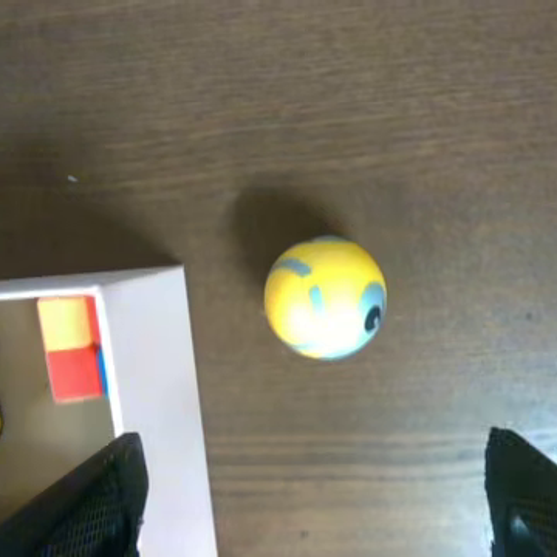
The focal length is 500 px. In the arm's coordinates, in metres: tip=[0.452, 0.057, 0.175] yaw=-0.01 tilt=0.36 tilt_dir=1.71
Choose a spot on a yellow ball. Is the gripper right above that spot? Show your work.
Yellow ball: pixel (325, 285)
Spot straight below the gripper: (319, 336)
Offset right in the picture: about 0.002 m
Offset up in the picture: about 0.022 m
Picture right, in the arm's axes = (cos(yaw), sin(yaw)) = (cos(-0.01), sin(-0.01)) = (1.000, -0.010)
Picture up, in the arm's axes = (-sin(yaw), cos(yaw)) = (0.010, 1.000)
Move = offset right * picture right + offset up * picture up = 0.002 * (1.000, -0.010) + 0.022 * (0.010, 1.000) = (0.002, 0.022) m
Goal = tip + move = (0.452, 0.057) + (0.002, 0.022) = (0.454, 0.079) m
Distance to move = sqrt(0.002^2 + 0.022^2) = 0.022 m
Lined up (within 0.02 m)? 0.022 >= 0.02, so no
